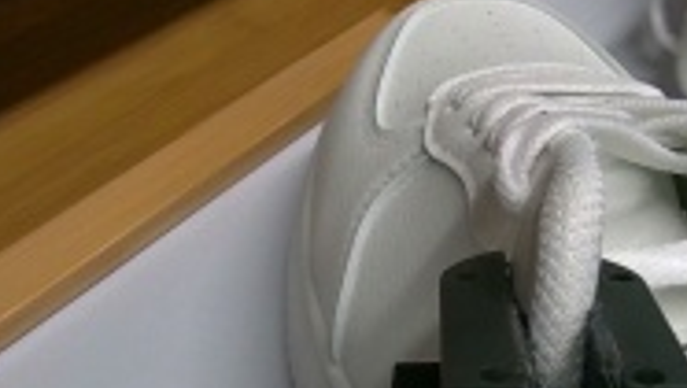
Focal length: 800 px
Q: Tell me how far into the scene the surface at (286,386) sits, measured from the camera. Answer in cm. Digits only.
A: 21.1
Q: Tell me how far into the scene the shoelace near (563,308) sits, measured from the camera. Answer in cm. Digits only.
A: 9.2
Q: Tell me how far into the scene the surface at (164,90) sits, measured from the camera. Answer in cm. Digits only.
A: 28.9
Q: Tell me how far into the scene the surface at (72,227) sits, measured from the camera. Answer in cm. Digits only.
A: 24.0
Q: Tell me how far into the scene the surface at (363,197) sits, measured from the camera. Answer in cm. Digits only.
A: 18.0
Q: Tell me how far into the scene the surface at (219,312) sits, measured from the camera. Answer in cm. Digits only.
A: 22.8
